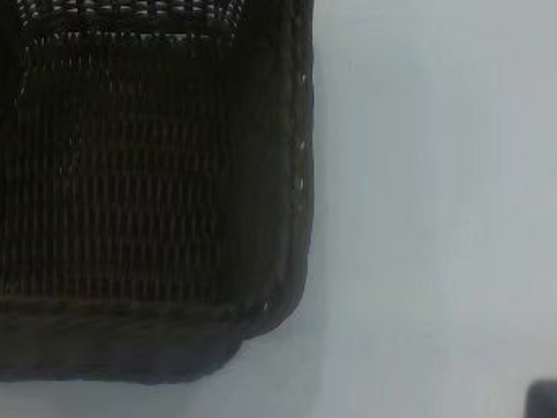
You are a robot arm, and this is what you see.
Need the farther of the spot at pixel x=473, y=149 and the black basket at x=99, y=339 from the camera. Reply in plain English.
The spot at pixel x=473, y=149 is more distant.
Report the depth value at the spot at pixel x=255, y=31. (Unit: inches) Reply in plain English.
Its depth is about 23 inches.
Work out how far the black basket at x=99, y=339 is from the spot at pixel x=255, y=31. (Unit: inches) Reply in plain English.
It comes to 10 inches.
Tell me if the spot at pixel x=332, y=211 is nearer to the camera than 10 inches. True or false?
false
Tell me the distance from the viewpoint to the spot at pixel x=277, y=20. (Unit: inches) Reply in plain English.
21 inches or so.
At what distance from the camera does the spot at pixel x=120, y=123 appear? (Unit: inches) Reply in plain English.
Around 22 inches.
